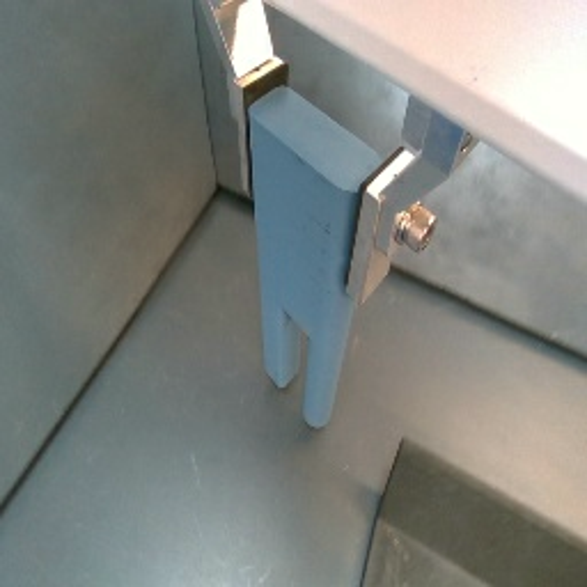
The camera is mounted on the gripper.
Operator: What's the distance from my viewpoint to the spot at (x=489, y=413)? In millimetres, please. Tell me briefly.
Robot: Looking through the camera, the spot at (x=489, y=413) is about 256 mm away.
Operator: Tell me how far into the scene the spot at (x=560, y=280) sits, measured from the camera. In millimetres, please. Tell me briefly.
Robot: Seen from the camera, the spot at (x=560, y=280) lies at a depth of 269 mm.
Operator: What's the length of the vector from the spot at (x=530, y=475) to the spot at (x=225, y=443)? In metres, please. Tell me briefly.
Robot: Taking depth into account, the spot at (x=530, y=475) and the spot at (x=225, y=443) are 0.204 m apart.
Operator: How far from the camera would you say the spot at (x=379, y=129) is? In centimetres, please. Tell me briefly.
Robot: The spot at (x=379, y=129) appears at a camera distance of 29.6 cm.
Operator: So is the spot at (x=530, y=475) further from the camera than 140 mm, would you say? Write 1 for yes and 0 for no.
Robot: 1
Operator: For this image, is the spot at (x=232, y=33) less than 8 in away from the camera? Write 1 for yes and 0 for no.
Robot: 1
